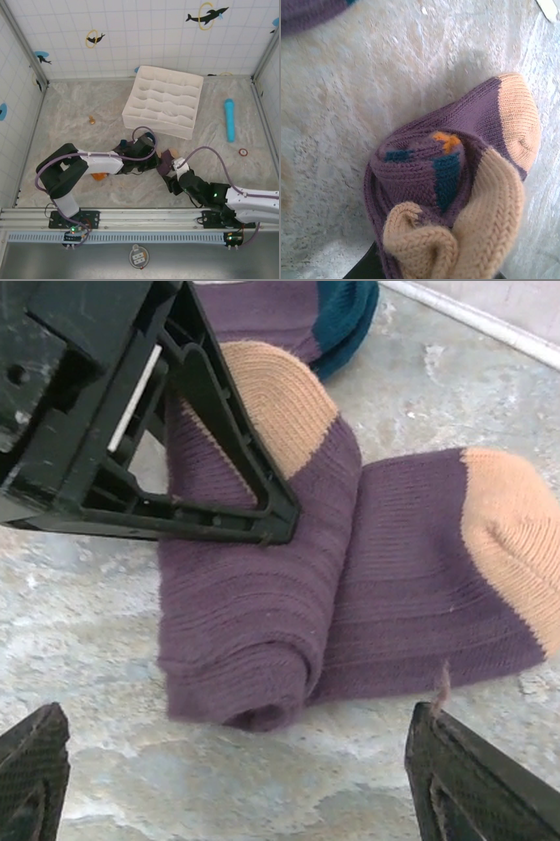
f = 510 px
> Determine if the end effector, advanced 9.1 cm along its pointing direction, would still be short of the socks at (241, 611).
no
